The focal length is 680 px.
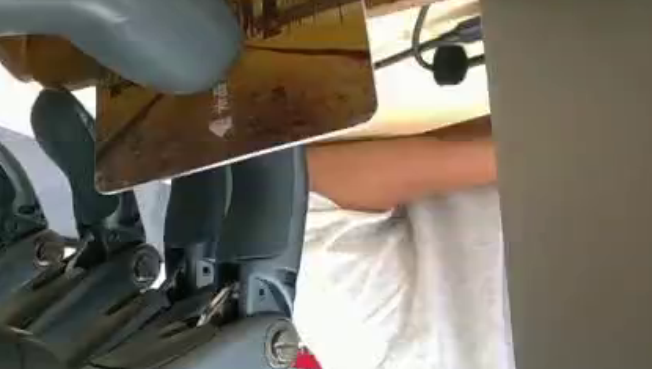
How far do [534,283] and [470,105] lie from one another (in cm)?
27.7

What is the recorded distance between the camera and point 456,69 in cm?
43.7

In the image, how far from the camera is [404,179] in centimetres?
56.5

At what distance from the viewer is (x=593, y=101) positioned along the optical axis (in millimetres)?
291

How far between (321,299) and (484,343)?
0.127 meters

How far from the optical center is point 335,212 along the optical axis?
54.2 cm

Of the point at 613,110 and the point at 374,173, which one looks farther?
the point at 374,173

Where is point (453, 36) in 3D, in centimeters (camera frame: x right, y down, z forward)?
(7.4, -8.9, 42.3)

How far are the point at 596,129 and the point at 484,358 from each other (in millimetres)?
287

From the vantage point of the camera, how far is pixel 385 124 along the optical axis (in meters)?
0.539

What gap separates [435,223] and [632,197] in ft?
1.011

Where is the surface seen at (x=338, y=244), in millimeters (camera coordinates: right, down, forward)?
(8, 46, 534)

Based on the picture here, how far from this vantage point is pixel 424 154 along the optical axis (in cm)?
56.5

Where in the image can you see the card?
(244,3)

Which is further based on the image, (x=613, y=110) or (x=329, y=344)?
(x=329, y=344)

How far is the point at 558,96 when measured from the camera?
30.0 cm

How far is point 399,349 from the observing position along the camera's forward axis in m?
0.524
